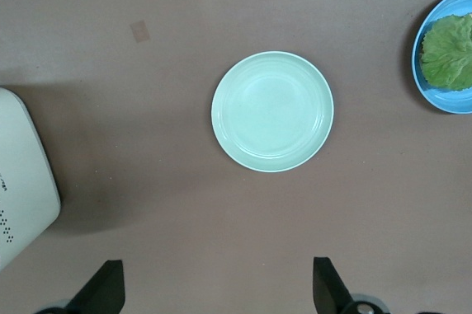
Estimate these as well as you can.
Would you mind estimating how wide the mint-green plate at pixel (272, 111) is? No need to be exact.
8 inches
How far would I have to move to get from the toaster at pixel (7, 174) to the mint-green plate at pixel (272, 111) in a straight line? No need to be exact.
16 inches
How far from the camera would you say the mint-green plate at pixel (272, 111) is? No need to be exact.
21 inches
